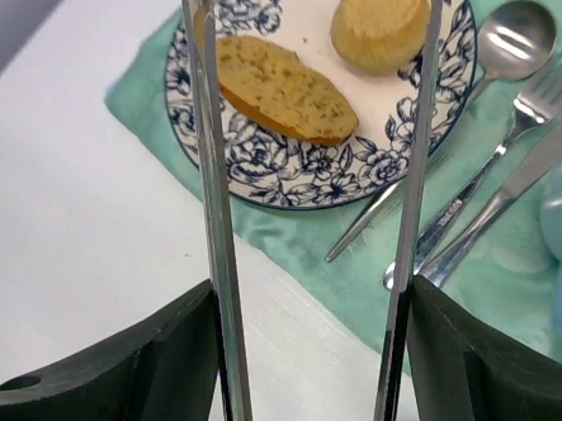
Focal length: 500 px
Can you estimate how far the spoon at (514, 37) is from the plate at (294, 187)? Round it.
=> 0.17 m
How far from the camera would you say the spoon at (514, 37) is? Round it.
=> 0.31 m
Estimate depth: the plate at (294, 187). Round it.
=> 0.33 m
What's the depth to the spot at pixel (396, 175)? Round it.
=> 0.30 m
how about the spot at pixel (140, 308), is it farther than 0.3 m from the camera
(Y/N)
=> Y
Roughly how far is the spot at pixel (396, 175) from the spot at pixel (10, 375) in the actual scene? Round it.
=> 0.31 m
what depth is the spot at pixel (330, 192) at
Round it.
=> 0.32 m
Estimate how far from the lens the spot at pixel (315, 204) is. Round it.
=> 0.32 m
